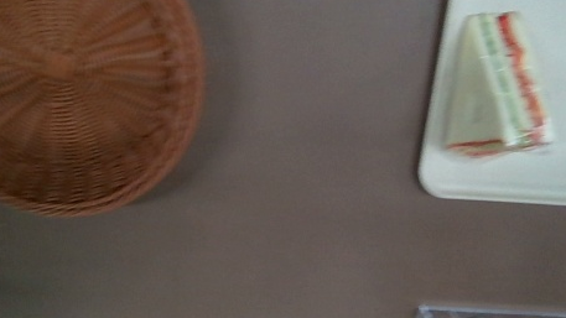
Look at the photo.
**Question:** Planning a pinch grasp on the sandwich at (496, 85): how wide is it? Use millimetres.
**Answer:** around 81 millimetres

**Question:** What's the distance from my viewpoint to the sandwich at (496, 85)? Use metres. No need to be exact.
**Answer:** around 0.44 metres

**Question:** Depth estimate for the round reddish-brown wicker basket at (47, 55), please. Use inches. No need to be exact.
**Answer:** around 19 inches

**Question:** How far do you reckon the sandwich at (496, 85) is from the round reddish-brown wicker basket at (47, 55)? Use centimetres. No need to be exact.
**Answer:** around 44 centimetres

